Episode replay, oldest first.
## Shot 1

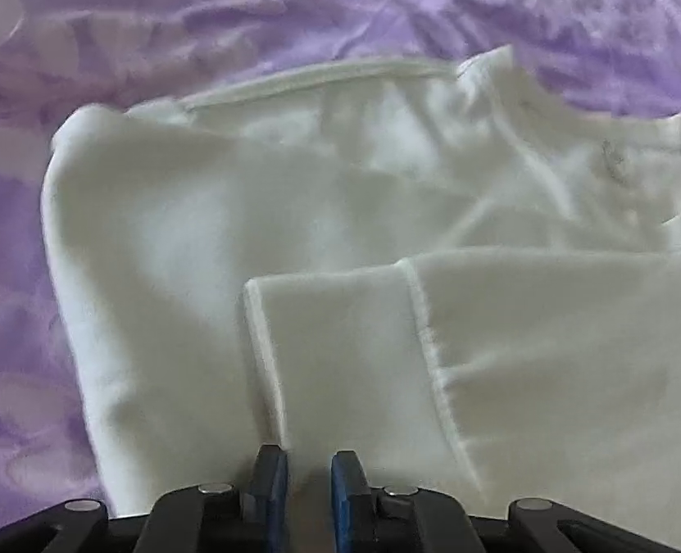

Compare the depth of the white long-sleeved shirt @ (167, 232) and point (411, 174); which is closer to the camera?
The white long-sleeved shirt @ (167, 232)

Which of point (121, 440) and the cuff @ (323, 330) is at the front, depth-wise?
Point (121, 440)

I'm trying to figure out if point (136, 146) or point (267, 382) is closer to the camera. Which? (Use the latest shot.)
Point (267, 382)

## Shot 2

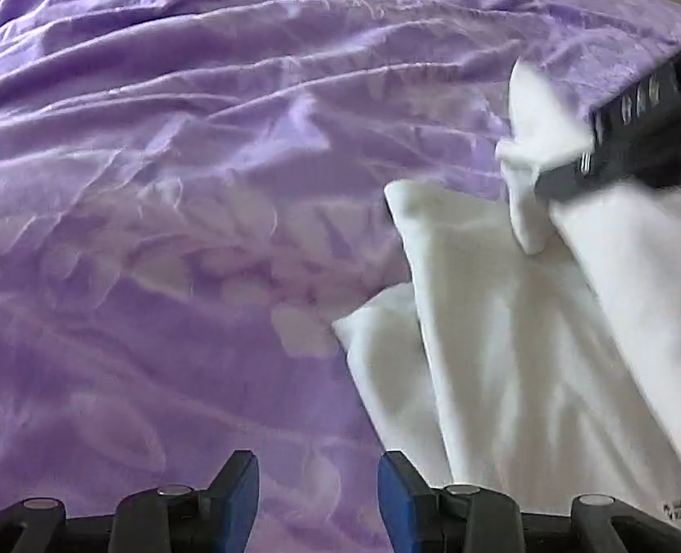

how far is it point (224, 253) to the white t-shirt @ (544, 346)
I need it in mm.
182 millimetres

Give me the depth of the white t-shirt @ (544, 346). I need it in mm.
329 millimetres

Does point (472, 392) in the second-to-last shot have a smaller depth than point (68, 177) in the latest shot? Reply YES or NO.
YES

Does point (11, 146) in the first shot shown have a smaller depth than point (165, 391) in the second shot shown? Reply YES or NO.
YES

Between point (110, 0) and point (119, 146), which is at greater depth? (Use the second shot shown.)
Point (110, 0)

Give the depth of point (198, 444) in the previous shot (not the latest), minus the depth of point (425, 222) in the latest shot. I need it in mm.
-200 millimetres

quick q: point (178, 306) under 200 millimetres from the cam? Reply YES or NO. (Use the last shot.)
NO

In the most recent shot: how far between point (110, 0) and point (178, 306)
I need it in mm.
374 millimetres

